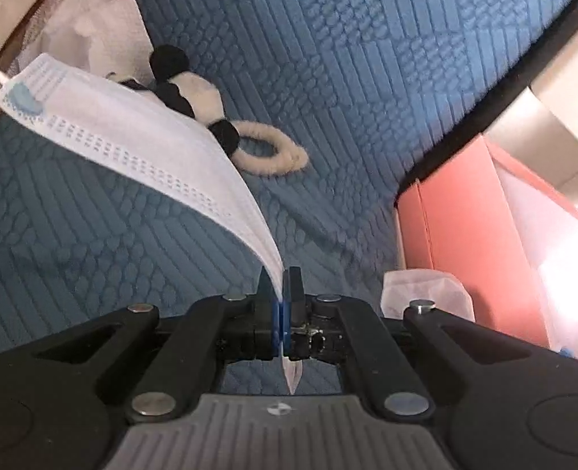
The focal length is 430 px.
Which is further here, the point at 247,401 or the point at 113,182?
the point at 113,182

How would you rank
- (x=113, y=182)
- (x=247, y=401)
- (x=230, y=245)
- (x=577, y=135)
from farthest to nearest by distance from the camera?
1. (x=577, y=135)
2. (x=230, y=245)
3. (x=113, y=182)
4. (x=247, y=401)

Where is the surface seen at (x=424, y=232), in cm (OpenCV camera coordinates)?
(13.3, -0.1, 40.6)

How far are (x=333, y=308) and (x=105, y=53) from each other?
0.820 feet

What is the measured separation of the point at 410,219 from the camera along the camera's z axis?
0.426 m

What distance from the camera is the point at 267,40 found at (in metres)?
0.322

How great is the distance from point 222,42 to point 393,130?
17.7 cm

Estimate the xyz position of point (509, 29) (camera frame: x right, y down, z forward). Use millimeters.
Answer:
(192, -171, 301)

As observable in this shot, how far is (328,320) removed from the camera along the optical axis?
4.18 inches

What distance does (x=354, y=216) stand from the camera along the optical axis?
385 mm

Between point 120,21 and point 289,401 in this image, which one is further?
point 120,21

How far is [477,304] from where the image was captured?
0.325 m

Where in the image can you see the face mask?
(145, 139)

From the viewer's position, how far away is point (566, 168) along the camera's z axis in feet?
2.407

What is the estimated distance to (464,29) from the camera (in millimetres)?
310

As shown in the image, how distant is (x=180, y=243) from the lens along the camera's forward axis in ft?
0.896

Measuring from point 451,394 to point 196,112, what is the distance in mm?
265

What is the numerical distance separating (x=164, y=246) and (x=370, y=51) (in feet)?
0.756
